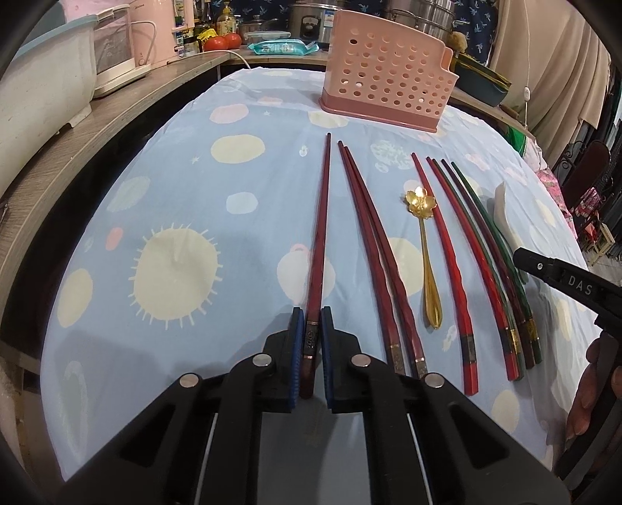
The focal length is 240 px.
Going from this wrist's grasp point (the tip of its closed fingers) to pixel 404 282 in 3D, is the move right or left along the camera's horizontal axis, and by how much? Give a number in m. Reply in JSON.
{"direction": "right", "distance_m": 0.060}

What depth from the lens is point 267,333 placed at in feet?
0.388

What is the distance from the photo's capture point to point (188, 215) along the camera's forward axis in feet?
0.512

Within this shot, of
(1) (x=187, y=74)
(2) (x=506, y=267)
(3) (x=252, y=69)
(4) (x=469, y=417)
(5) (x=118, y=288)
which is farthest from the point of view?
(3) (x=252, y=69)

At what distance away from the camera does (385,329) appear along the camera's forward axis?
0.125m

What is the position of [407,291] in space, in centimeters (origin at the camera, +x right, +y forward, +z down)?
(6.1, 14.1, 2.5)

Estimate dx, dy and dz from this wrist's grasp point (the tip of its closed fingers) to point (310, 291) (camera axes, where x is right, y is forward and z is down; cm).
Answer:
(-0.1, 0.3, -1.2)

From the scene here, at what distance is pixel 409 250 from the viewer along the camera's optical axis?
16.0 centimetres

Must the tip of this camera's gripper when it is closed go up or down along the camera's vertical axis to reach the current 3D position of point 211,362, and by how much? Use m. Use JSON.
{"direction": "down", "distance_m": 0.022}

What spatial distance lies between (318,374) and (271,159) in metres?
0.175

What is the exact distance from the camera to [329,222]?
16.6cm

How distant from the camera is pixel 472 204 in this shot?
0.656ft

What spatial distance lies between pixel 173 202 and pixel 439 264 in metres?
0.206

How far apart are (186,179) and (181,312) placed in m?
0.118

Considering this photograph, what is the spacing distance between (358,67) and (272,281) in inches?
10.63

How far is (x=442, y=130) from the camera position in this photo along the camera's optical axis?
31.1 cm

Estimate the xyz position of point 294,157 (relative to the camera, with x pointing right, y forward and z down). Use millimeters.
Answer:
(-15, 206, -86)

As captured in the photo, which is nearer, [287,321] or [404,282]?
[287,321]

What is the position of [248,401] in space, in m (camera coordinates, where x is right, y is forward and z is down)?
(-0.017, 0.054, 0.041)

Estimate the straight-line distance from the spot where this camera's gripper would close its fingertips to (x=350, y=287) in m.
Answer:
0.028

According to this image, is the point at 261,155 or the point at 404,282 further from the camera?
the point at 261,155

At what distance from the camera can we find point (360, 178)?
196 millimetres

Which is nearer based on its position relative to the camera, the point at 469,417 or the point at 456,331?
the point at 469,417

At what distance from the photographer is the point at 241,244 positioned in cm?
14.7

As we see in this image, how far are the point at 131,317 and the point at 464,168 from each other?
0.359 metres

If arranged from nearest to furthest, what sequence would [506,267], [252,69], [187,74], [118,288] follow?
1. [118,288]
2. [506,267]
3. [187,74]
4. [252,69]

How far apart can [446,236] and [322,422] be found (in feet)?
0.516
